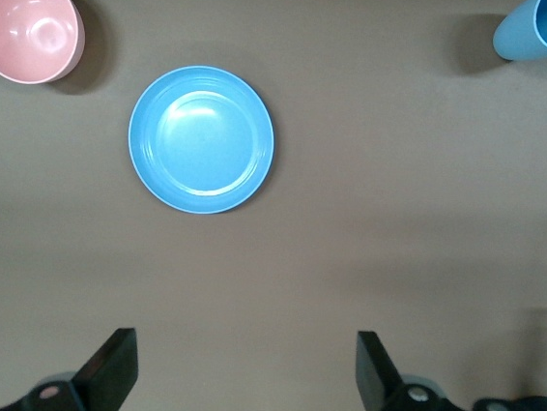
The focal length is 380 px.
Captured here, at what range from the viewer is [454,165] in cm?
52.5

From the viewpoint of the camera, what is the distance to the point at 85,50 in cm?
51.5

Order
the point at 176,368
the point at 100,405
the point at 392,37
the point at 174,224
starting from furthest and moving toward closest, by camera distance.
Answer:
the point at 176,368
the point at 174,224
the point at 392,37
the point at 100,405

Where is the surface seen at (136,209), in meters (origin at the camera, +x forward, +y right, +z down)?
(0.554, -0.203, 0.006)

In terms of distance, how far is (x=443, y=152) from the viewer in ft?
1.714

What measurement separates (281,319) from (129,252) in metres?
0.253

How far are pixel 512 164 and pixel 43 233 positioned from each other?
695 millimetres

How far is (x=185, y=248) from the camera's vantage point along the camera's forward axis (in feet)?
1.842

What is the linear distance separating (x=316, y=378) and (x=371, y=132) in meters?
0.389

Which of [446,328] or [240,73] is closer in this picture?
[240,73]

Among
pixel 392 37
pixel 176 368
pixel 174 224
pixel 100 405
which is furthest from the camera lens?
pixel 176 368

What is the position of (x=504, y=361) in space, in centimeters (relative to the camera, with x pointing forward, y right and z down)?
(57.6, 36.0, 24.2)

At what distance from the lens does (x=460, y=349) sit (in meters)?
0.575

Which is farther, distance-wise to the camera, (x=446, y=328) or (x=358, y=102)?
(x=446, y=328)

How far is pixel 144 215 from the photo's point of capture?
55.5cm

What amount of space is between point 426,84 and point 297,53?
0.597 ft

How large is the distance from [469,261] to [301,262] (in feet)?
0.816

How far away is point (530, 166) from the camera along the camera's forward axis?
0.522 metres

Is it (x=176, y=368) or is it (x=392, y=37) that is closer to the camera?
(x=392, y=37)

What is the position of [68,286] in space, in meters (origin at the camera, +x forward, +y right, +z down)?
(0.580, -0.320, 0.126)

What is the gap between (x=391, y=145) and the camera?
0.523 metres

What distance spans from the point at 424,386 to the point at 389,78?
0.473 meters

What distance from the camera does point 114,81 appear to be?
521mm
